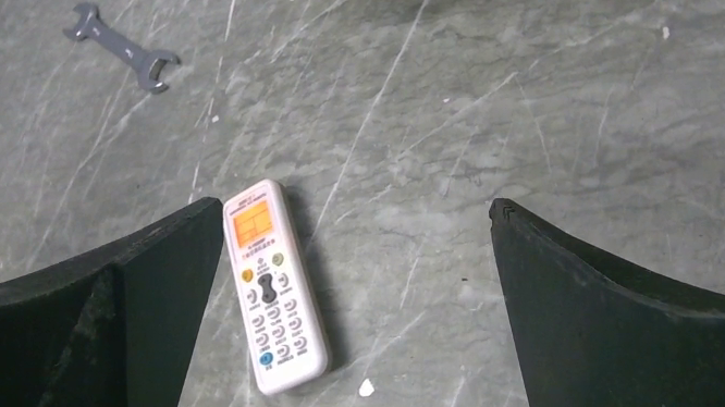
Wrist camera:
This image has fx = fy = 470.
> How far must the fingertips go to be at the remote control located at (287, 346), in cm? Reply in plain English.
Distance from the claw tips to the remote control located at (287, 346) is estimated at 16.8 centimeters.
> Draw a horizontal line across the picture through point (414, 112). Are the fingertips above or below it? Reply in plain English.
The fingertips appear below point (414, 112) in the picture.
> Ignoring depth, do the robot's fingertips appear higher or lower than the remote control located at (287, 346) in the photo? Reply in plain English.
In the photo, the robot's fingertips appear higher than the remote control located at (287, 346).
